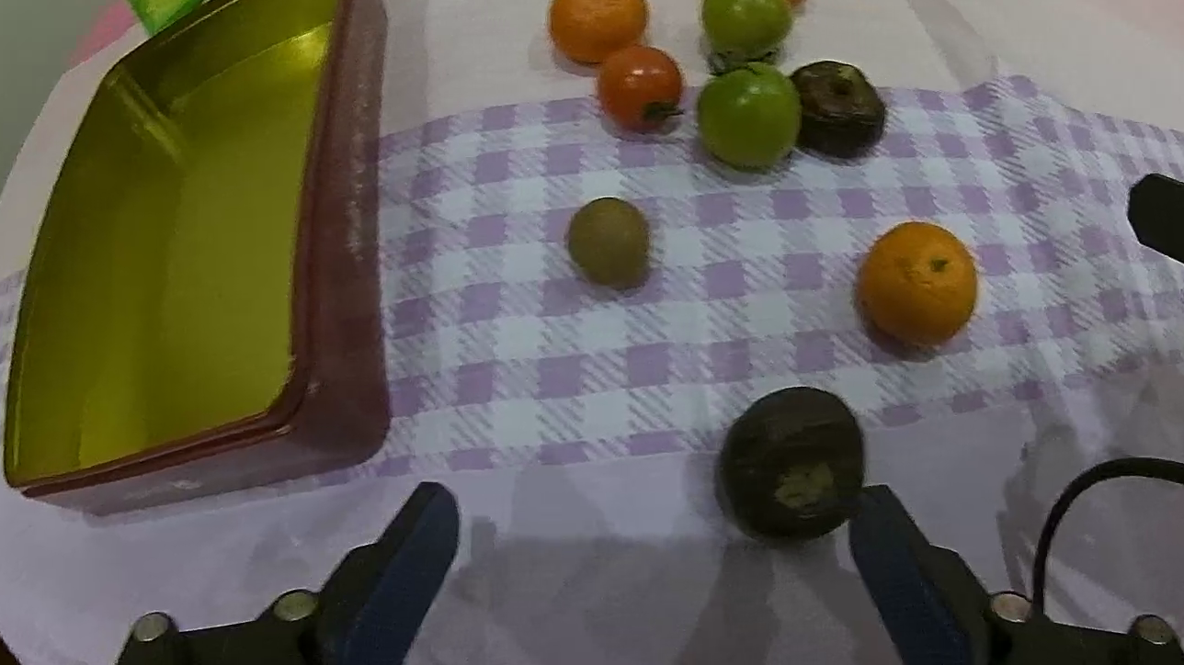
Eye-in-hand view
the small brownish fruit at (609, 242) breadth (centimeters): 2.5
more remote of the dark round fruit at (792, 461) and the open maroon tin: open maroon tin
